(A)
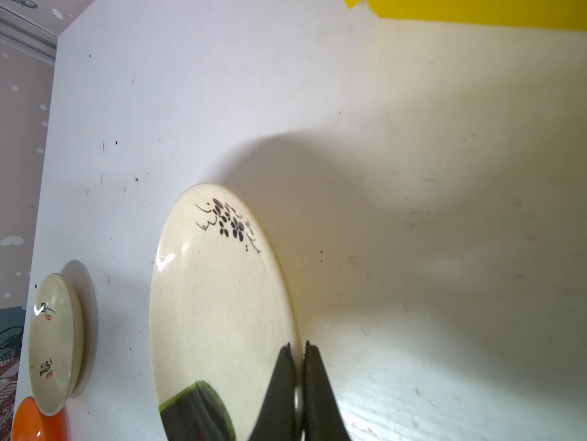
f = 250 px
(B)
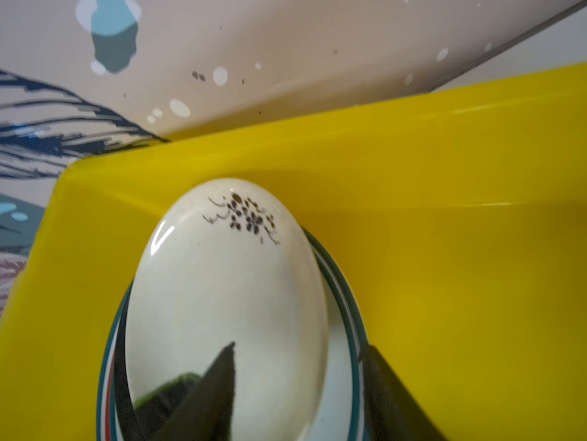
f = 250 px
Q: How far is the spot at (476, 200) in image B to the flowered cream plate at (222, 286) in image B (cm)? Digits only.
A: 16.7
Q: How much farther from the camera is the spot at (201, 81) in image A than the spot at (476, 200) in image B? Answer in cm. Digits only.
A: 5.8
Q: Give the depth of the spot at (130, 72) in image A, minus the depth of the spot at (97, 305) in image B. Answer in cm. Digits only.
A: 8.6
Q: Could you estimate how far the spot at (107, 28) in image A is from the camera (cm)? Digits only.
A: 33.3
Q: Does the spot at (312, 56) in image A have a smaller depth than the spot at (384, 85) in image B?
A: yes
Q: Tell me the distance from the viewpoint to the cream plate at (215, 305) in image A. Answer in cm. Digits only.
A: 16.0
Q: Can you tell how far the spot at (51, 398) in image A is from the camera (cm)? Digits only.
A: 30.9
